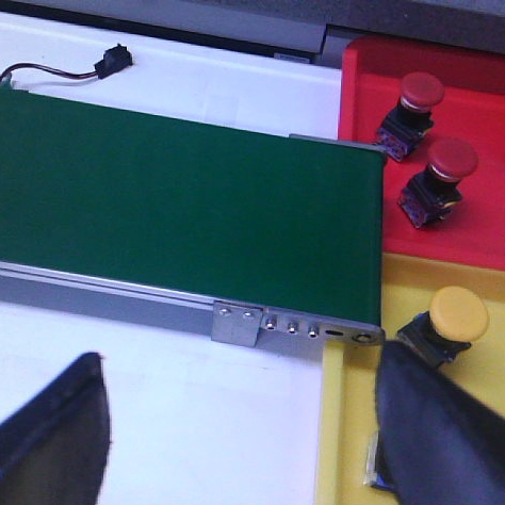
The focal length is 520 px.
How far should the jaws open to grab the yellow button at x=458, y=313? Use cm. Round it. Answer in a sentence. Width-wise, the yellow button at x=458, y=313 comes in at 4 centimeters.
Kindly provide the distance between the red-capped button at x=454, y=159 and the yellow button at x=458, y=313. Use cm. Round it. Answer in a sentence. Measured point to point, the red-capped button at x=454, y=159 and the yellow button at x=458, y=313 are 13 centimeters apart.
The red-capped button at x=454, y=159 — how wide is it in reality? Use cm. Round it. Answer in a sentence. A grasp on the red-capped button at x=454, y=159 requires a jaw opening of about 3 centimeters.
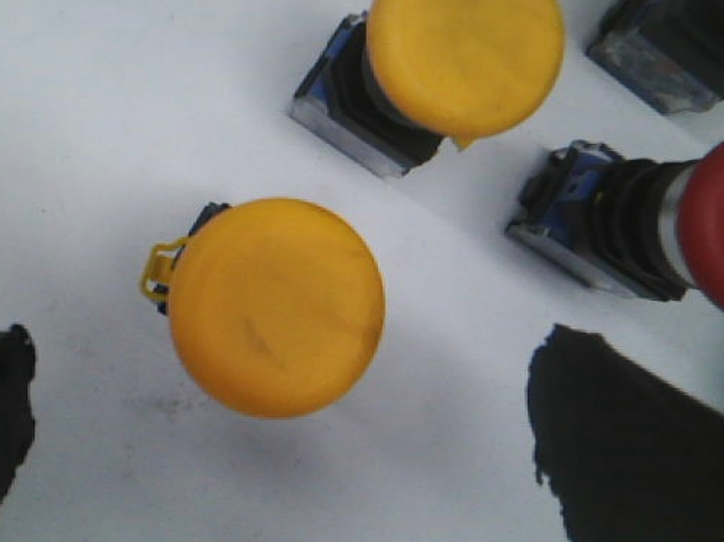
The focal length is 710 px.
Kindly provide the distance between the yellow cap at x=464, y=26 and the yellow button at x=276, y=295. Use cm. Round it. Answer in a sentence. Measured point to point, the yellow cap at x=464, y=26 and the yellow button at x=276, y=295 are 6 centimeters apart.
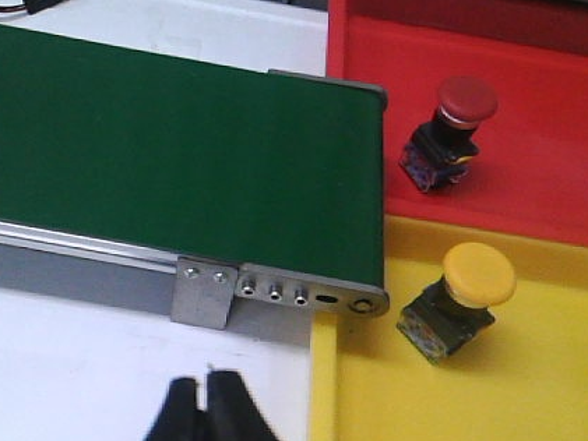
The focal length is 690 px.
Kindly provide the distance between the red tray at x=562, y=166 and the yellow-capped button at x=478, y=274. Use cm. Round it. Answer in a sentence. Measured point to point, the red tray at x=562, y=166 and the yellow-capped button at x=478, y=274 are 21 centimeters apart.
